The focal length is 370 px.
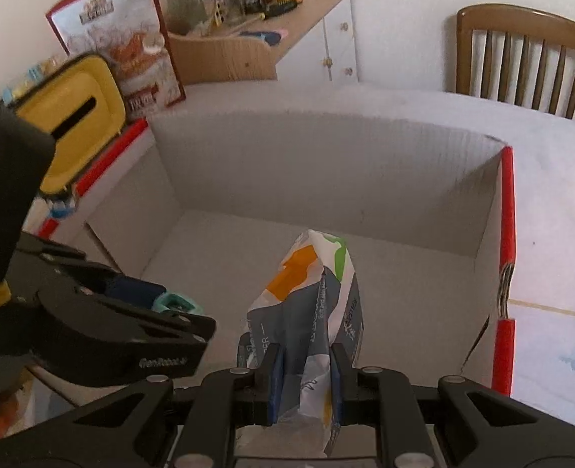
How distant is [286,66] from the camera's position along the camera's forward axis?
59.1cm

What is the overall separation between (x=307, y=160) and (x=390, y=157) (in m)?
0.062

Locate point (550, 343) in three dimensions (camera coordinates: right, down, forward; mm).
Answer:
(186, 74, 209)

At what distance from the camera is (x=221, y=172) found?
308mm

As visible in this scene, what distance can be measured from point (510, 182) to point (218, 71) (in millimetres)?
515

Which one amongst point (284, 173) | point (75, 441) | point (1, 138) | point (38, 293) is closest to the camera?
point (75, 441)

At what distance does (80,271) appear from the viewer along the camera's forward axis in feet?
0.601

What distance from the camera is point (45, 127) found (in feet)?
1.217

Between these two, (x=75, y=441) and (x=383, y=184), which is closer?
(x=75, y=441)

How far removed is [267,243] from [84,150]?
30.3 centimetres

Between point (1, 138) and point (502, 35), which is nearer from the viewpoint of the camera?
point (1, 138)

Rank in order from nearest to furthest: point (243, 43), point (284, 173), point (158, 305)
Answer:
point (158, 305), point (284, 173), point (243, 43)

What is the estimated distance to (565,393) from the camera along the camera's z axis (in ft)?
0.599

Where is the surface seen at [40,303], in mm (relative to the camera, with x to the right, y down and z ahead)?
(-85, 22, 106)

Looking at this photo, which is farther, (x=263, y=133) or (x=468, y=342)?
(x=263, y=133)

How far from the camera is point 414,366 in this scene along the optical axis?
0.221 m

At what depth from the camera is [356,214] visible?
28.5cm

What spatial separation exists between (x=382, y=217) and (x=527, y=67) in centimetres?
87.6

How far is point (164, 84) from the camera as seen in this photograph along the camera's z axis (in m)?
0.509

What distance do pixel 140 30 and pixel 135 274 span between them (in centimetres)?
35.2

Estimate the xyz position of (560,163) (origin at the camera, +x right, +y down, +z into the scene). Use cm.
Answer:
(29.6, -8.3, 32.7)

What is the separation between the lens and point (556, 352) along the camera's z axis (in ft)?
0.667

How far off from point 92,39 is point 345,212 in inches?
17.28
